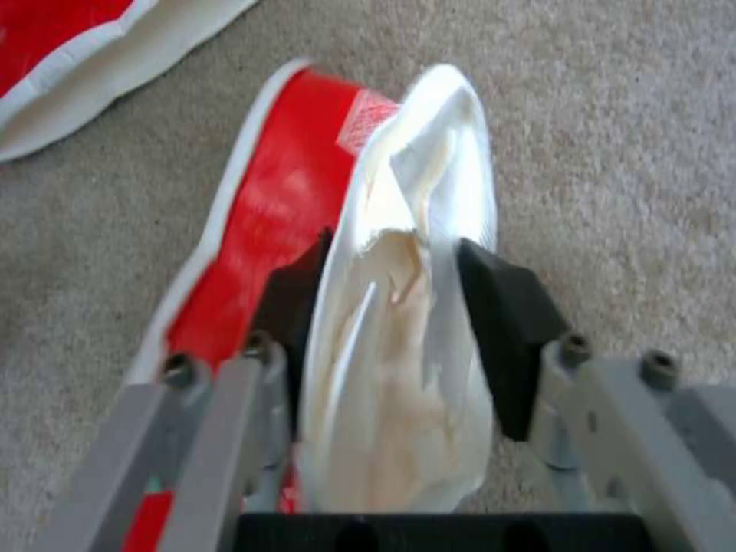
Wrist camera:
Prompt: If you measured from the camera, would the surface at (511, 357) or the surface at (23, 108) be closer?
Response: The surface at (511, 357).

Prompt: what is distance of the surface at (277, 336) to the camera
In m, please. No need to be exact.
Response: Roughly 0.09 m.

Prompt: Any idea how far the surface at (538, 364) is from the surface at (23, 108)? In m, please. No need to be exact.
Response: Roughly 0.22 m.

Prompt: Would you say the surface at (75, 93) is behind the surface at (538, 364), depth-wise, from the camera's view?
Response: Yes.

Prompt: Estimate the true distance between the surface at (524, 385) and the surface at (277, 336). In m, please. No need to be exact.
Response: Roughly 0.06 m.

